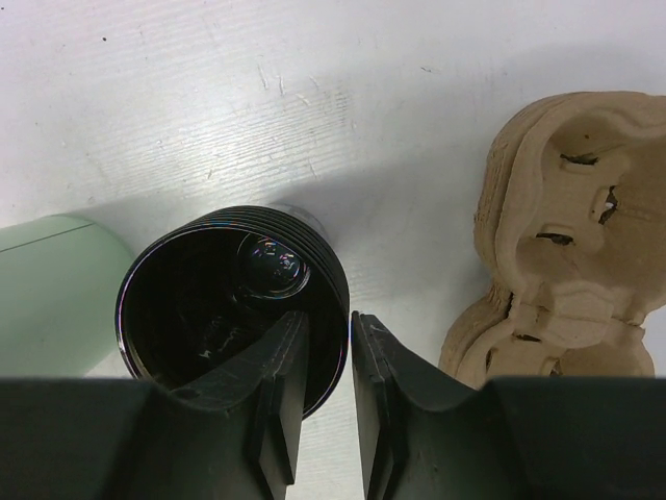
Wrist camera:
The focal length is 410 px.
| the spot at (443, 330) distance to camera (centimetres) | 29 |
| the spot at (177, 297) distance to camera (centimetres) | 19 |
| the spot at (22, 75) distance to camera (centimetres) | 26 |
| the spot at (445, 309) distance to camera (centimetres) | 28 |
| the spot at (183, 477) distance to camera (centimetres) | 4 |
